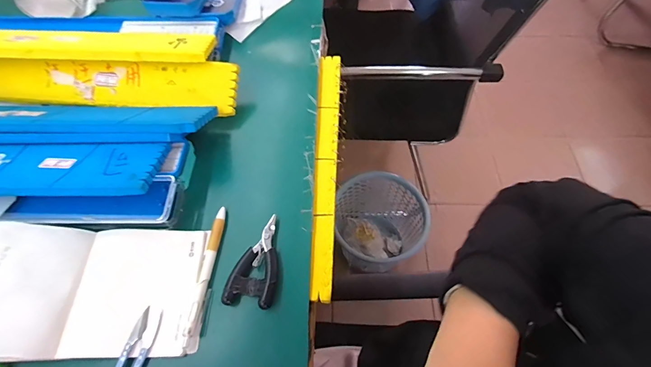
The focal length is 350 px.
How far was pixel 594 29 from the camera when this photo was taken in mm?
1892

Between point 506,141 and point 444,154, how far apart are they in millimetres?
274

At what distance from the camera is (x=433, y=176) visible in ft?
4.256

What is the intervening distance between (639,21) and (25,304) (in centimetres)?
275.6

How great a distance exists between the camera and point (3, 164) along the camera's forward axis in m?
0.384

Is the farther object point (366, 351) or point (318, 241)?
point (366, 351)

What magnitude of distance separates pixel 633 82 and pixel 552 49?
0.413 m

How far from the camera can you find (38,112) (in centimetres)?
44.6

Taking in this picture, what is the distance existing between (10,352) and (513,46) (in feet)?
7.339

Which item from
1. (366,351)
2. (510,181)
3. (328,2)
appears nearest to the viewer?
(366,351)

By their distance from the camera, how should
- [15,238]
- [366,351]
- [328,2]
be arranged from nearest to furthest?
[15,238], [366,351], [328,2]

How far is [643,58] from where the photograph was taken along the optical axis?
1.774m

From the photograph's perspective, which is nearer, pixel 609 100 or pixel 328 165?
pixel 328 165

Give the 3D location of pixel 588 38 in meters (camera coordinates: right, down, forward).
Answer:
(1.387, -0.767, 1.858)

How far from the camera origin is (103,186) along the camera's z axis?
13.80 inches

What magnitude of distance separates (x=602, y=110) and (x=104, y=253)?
88.02 inches

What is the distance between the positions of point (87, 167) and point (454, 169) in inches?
48.04

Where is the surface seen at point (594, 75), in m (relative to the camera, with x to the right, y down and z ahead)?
(1.395, -0.560, 1.821)

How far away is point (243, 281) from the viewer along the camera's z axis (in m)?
0.349

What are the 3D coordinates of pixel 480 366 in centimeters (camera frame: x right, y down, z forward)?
(9.3, 11.0, 21.2)

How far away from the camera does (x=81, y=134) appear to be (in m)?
0.415

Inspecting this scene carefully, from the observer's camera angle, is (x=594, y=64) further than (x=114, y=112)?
Yes

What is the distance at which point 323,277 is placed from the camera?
1.172ft
